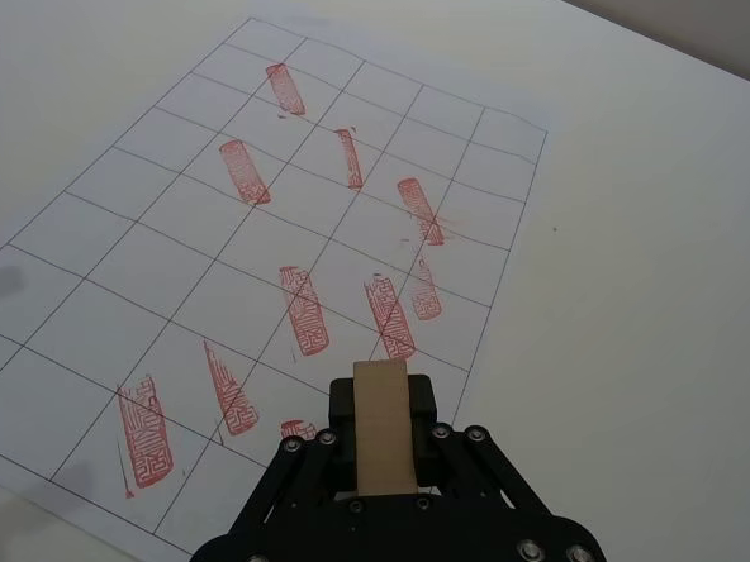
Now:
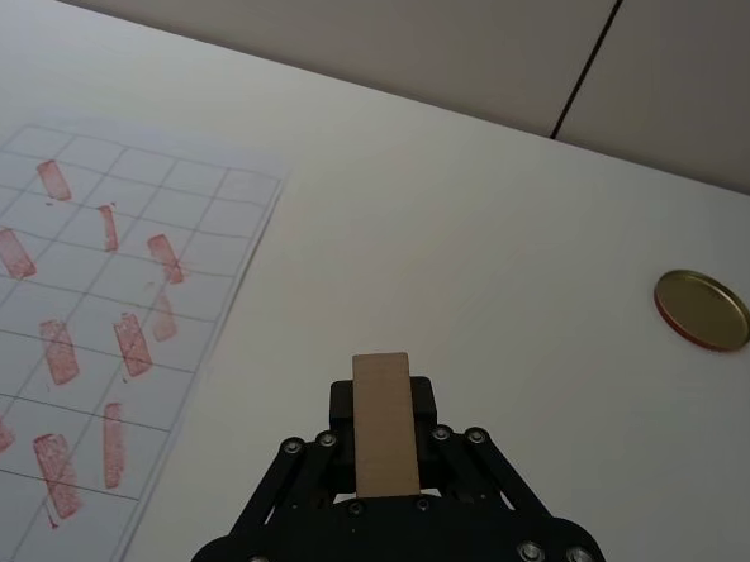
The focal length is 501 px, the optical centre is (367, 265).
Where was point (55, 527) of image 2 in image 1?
hidden
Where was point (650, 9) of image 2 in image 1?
out of view
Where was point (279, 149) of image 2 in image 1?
[544, 93]
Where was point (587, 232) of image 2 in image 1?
out of view
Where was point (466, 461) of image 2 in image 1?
on the gripper
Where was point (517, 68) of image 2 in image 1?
out of view
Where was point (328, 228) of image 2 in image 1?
[614, 205]
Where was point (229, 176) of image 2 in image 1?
[489, 117]
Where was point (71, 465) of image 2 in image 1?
hidden
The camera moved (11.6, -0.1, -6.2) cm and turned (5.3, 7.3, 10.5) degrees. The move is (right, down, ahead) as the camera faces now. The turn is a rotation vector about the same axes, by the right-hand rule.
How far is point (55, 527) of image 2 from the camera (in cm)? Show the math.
In image 1: hidden, so can't triangulate
Estimated depth ~ 21.2 cm
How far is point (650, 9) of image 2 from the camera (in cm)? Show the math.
In image 1: out of view, so can't triangulate
Estimated depth ~ 35.3 cm
